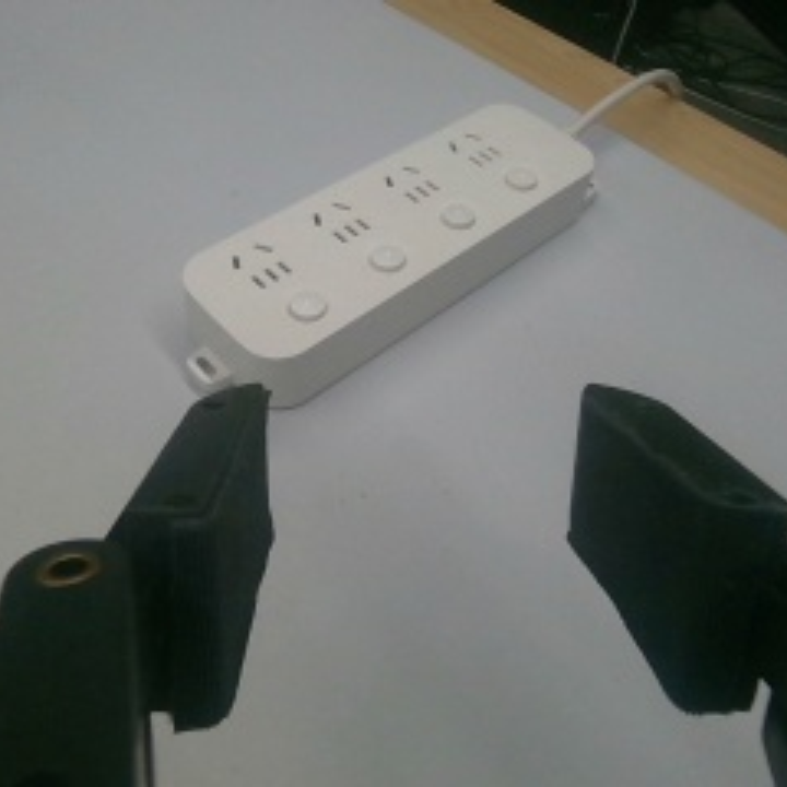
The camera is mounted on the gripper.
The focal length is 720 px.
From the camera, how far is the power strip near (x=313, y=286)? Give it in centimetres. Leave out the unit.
28.0

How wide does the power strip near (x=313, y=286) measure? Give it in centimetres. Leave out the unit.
7.3

